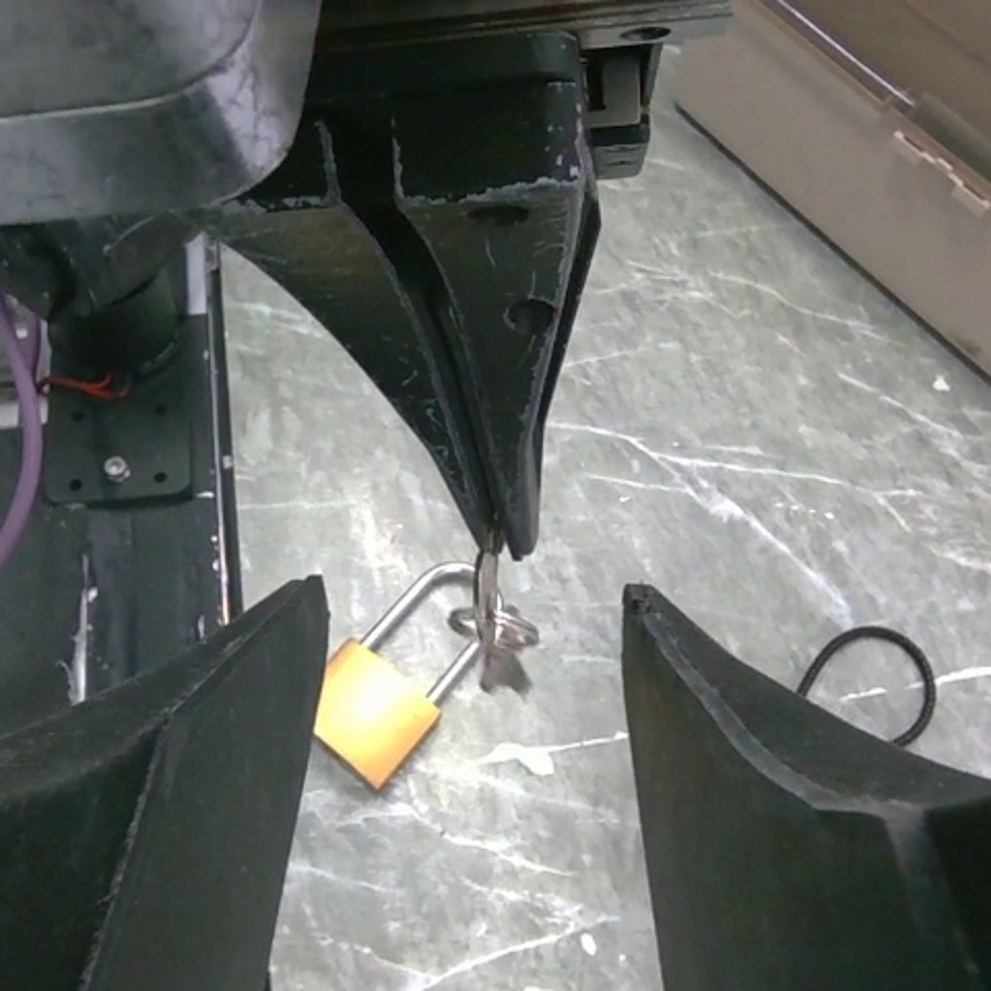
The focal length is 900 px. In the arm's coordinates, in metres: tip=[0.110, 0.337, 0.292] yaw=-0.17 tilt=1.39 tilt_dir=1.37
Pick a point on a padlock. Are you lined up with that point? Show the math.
Padlock: at (374, 707)
Spot straight below the gripper: (408, 848)
Offset right in the picture ~ -0.019 m
Offset up in the picture ~ 0.058 m
Picture right, in the arm's axes = (cos(yaw), sin(yaw)) = (cos(-0.17), sin(-0.17)) = (0.986, -0.169)
Picture up, in the arm's axes = (-sin(yaw), cos(yaw)) = (0.169, 0.986)
Move = offset right * picture right + offset up * picture up = -0.019 * (0.986, -0.169) + 0.058 * (0.169, 0.986) = (-0.009, 0.060) m
New position = tip + move = (0.110, 0.337) + (-0.009, 0.060) = (0.101, 0.397) m
Distance to move = sqrt((-0.009)**2 + 0.060**2) = 0.061 m
Lined up (within 0.02 m)? 0.061 >= 0.02, so no
